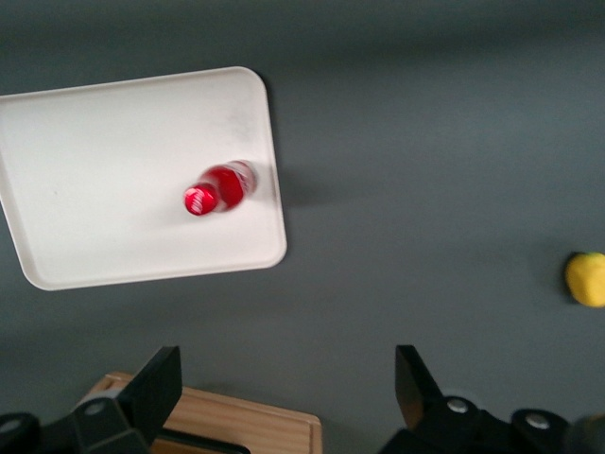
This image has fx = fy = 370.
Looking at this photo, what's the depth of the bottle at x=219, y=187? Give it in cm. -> The bottle at x=219, y=187 appears at a camera distance of 34.1 centimeters.
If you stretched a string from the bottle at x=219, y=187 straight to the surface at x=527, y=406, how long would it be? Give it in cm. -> Measured point to point, the bottle at x=219, y=187 and the surface at x=527, y=406 are 59.8 centimeters apart.
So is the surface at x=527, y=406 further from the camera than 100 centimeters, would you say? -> no
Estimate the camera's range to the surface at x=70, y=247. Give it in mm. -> The distance between the lens and the surface at x=70, y=247 is 512 millimeters.
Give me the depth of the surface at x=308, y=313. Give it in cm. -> From the lens, the surface at x=308, y=313 is about 54.1 centimeters away.
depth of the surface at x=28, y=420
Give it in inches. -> Looking through the camera, the surface at x=28, y=420 is about 3.6 inches away.
